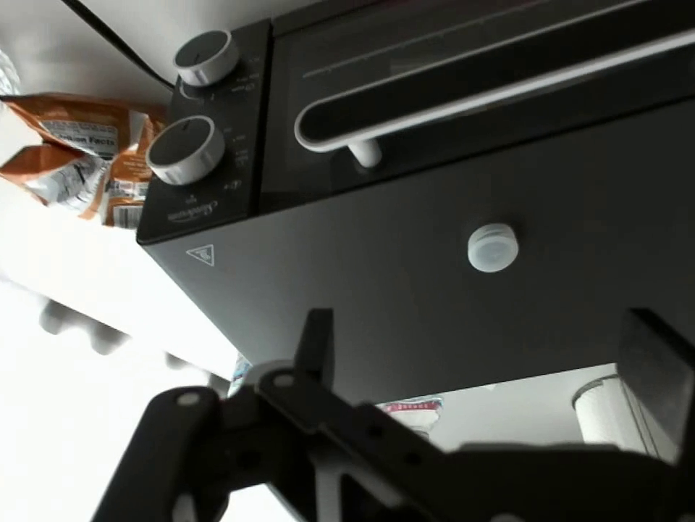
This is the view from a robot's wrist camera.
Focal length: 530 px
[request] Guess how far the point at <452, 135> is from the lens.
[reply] 10.1 in
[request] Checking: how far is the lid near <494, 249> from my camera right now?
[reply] 10.7 in
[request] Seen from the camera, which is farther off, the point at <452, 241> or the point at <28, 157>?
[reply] the point at <28, 157>
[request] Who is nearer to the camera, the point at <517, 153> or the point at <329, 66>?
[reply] the point at <517, 153>
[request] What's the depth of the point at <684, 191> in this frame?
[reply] 10.0 in
